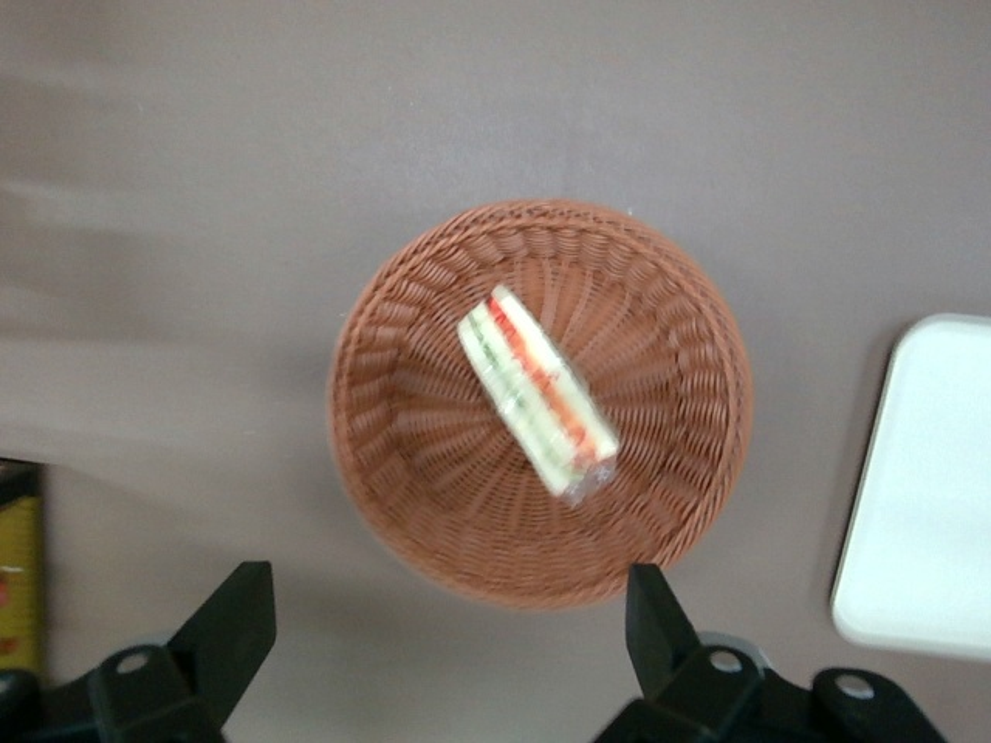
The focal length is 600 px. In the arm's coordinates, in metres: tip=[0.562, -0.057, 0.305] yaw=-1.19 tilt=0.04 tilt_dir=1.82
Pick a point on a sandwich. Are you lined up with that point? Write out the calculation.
Sandwich: pixel (536, 392)
Where the gripper would land: (493, 406)
Offset right in the picture ≈ 0.026 m
Offset up in the picture ≈ 0.011 m
Picture right, in the arm's axes = (cos(yaw), sin(yaw)) = (cos(-1.19), sin(-1.19)) = (0.372, -0.928)
Picture up, in the arm's axes = (-sin(yaw), cos(yaw)) = (0.928, 0.372)
Move = offset right × picture right + offset up × picture up = 0.026 × (0.372, -0.928) + 0.011 × (0.928, 0.372) = (0.020, -0.020) m
Goal = tip + move = (0.562, -0.057) + (0.020, -0.020) = (0.582, -0.077) m
Length of the move = √(0.020² + (-0.020)²) = 0.028 m
Lined up (within 0.02 m)? 0.028 ≥ 0.02, so no
